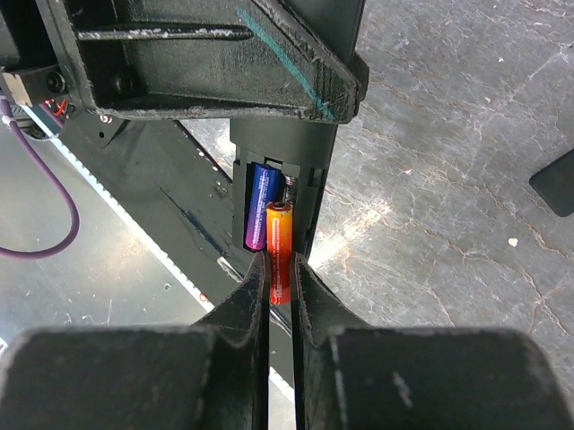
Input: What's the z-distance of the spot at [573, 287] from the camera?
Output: About 27.1 centimetres
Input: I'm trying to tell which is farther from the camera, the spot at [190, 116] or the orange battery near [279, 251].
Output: The orange battery near [279, 251]
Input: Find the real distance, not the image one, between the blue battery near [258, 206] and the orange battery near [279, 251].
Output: About 2.0 centimetres
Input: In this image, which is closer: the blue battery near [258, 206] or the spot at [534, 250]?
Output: The blue battery near [258, 206]
